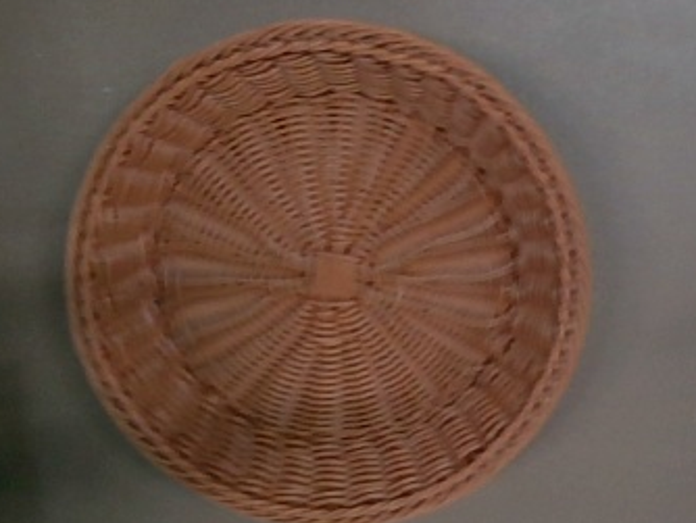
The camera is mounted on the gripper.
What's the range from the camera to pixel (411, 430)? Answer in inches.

20.2 inches.

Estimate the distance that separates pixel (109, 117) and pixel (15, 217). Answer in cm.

8.5 centimeters.

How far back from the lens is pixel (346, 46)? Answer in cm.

44.0 centimeters.

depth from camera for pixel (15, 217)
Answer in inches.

20.7 inches.

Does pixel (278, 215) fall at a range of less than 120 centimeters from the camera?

Yep.

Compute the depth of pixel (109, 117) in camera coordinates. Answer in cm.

51.1 centimeters.

